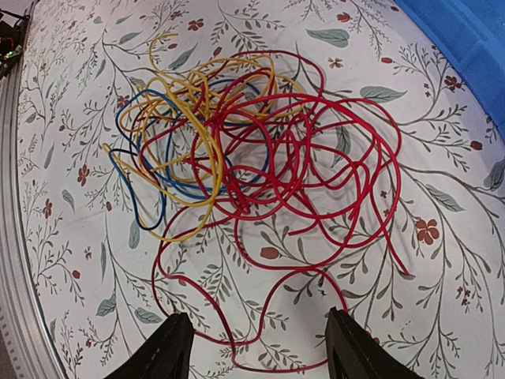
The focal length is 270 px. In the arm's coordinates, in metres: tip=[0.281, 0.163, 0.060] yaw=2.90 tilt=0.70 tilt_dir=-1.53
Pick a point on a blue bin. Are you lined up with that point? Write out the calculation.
Blue bin: at (453, 21)
Spot straight below the gripper: (279, 299)
Offset right in the image ≈ 0.121 m
Offset up in the image ≈ 0.146 m
Image right, in the arm's axes = (cos(yaw), sin(yaw)) = (cos(2.90), sin(2.90)) = (-0.971, 0.239)
Image up, in the arm's axes = (-sin(yaw), cos(yaw)) = (-0.239, -0.971)
Move = offset right * image right + offset up * image up = 0.121 * (-0.971, 0.239) + 0.146 * (-0.239, -0.971) = (-0.152, -0.113) m
Goal = tip + move = (0.281, 0.163) + (-0.152, -0.113) = (0.129, 0.050) m
Distance to move = sqrt((-0.152)^2 + (-0.113)^2) = 0.189 m
Lined up (within 0.02 m)? 0.189 >= 0.02, so no
